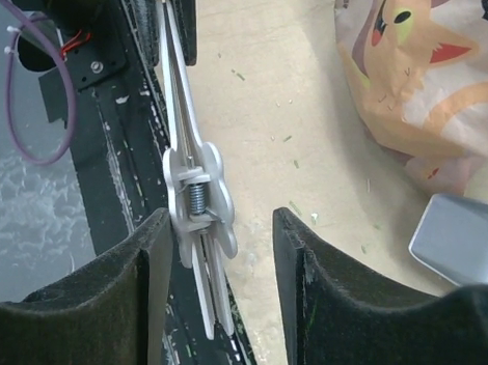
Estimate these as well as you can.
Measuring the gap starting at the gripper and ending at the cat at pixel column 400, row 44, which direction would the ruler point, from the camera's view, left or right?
Right
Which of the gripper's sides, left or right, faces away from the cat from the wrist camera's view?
Left
